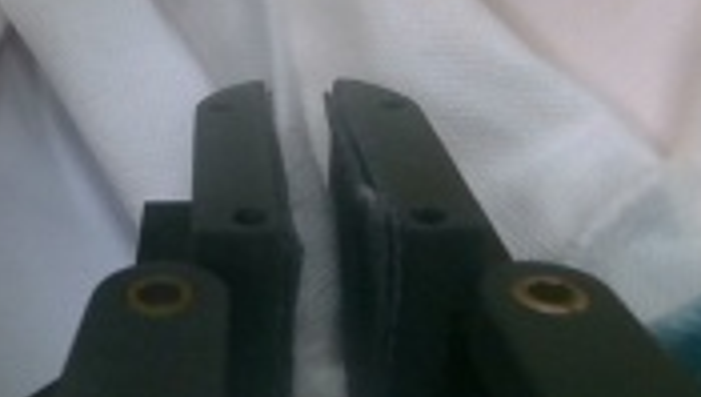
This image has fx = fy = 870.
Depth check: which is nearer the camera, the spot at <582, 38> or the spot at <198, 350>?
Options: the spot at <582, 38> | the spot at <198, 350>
the spot at <198, 350>
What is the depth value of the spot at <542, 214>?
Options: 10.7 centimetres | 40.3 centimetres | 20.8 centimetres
10.7 centimetres
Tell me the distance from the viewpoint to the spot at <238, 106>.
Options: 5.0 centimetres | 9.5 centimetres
9.5 centimetres
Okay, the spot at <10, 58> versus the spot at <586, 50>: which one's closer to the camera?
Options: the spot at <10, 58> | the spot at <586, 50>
the spot at <586, 50>
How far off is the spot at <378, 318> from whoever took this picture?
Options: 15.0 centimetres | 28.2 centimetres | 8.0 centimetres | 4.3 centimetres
8.0 centimetres
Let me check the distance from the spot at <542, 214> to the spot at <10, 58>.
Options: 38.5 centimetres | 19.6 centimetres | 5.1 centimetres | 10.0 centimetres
10.0 centimetres
